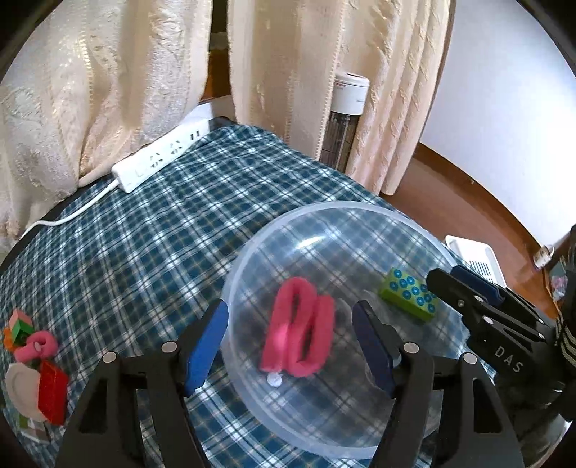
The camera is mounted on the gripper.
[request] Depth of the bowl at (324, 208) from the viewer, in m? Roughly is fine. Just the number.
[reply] 0.21
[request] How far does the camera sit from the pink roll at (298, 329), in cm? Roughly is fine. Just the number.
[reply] 15
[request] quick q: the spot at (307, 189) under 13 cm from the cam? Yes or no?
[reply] No.
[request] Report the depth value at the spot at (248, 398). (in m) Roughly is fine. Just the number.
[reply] 0.11
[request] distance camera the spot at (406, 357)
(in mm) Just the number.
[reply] 67
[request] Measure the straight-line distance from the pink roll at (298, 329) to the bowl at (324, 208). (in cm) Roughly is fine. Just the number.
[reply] 12
